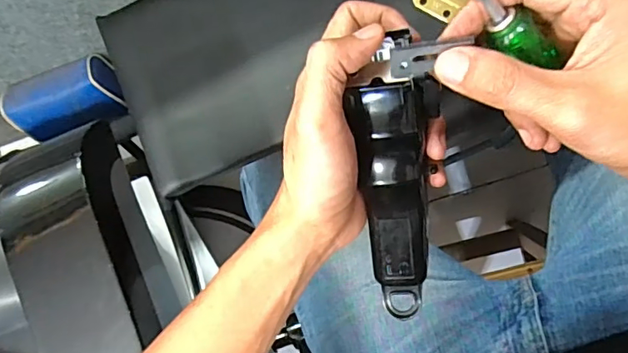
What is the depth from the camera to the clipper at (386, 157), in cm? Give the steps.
Edge pixels: (393, 31), (393, 317)
Real span parallel to the image plane ≈ 17.1 cm
Apparent span = 317 - 31 = 286 px
Focal length ≈ 520 px
Depth = focal length * real span / apparent span = 520 * 17.1 / 286 = 31.1 cm
